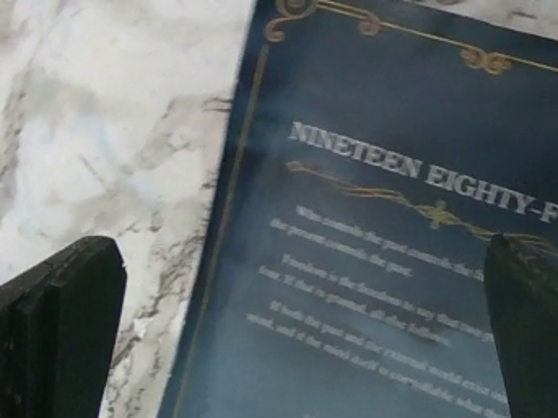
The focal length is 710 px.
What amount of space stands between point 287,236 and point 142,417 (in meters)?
0.116

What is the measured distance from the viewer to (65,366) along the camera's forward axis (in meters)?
0.121

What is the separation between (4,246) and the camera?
31.6 cm

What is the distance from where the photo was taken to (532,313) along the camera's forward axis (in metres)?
0.114

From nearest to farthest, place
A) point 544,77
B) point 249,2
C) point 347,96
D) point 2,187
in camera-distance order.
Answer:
point 544,77 → point 347,96 → point 249,2 → point 2,187

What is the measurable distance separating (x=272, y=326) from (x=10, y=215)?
0.141 meters

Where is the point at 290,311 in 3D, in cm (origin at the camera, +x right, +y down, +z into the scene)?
(0.4, 3.3, 23.3)

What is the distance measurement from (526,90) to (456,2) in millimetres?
41

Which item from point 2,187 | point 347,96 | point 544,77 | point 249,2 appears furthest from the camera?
point 2,187

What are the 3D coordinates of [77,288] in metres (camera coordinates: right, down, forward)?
(-0.035, 0.014, 0.126)

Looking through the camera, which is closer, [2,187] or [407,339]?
[407,339]

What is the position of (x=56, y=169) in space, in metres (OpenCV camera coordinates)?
(-0.091, -0.017, 0.297)

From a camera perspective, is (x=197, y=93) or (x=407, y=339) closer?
(x=407, y=339)

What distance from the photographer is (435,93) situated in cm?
20.4

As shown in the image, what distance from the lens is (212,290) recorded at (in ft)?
0.791

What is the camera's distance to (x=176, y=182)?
0.272 m

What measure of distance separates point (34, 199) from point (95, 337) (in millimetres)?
184

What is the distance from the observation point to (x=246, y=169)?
22.9cm

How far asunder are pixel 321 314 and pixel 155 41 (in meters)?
0.121

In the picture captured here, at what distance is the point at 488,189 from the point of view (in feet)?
0.664

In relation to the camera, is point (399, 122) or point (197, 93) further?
point (197, 93)

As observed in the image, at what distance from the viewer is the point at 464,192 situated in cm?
20.5

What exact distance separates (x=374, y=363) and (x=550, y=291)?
124 mm
